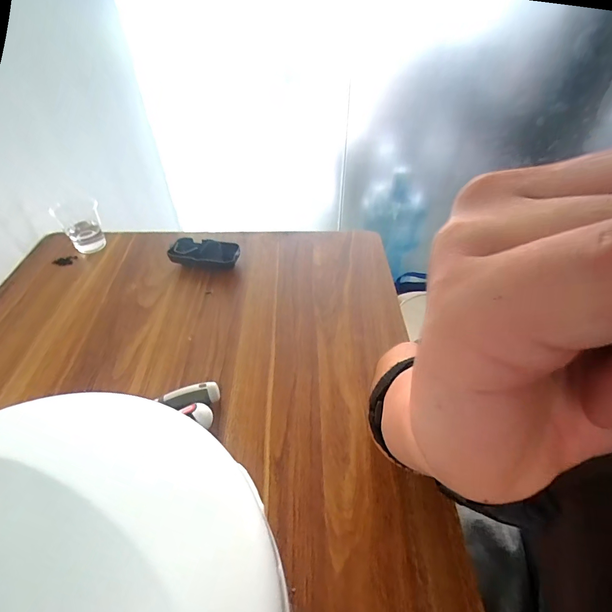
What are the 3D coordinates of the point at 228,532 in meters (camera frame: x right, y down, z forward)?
(-0.031, 0.090, 0.144)

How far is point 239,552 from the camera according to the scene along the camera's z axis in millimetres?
139

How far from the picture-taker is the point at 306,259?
24.25 inches

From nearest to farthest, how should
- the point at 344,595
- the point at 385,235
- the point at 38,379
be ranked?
the point at 344,595
the point at 38,379
the point at 385,235

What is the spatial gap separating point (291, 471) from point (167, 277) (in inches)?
14.34

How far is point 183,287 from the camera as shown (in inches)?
21.91

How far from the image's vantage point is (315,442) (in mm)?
375

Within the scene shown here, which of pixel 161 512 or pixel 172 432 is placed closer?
pixel 161 512

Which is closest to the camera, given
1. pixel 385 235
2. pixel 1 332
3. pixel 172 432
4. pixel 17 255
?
pixel 172 432

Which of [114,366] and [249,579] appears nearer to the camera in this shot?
[249,579]

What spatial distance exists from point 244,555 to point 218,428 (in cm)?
26.3

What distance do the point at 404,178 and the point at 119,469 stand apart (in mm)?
1449

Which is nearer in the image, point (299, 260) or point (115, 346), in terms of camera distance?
point (115, 346)

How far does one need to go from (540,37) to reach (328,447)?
1.460 meters

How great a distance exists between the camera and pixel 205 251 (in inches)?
22.83

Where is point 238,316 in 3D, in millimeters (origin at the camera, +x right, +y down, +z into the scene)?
(-94, 15, 506)

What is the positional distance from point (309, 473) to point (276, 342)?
0.560ft

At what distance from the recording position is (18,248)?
61.3 cm

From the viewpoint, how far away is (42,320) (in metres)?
0.508

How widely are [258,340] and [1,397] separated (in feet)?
1.000

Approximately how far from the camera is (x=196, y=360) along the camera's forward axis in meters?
0.456

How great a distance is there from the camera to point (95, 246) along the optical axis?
635 millimetres

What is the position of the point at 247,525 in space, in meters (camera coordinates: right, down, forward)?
(-0.024, 0.091, 0.150)
